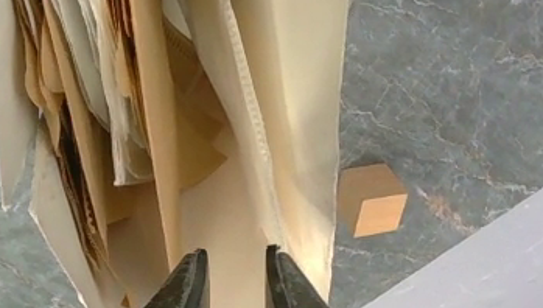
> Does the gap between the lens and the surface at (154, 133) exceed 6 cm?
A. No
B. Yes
B
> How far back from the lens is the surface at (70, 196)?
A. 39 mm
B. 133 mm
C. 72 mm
B
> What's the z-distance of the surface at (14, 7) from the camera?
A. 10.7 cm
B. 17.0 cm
A
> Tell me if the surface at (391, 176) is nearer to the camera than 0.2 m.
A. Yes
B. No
B
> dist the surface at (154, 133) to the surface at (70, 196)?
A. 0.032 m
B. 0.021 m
B
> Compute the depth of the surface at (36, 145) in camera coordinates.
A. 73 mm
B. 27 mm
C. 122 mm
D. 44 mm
C
